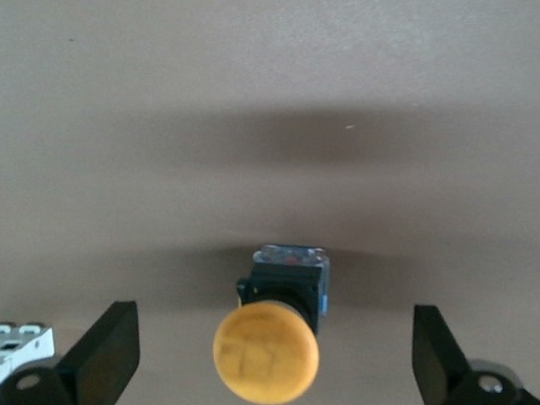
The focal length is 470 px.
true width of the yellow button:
3.8 cm.
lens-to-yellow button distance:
16.5 cm.
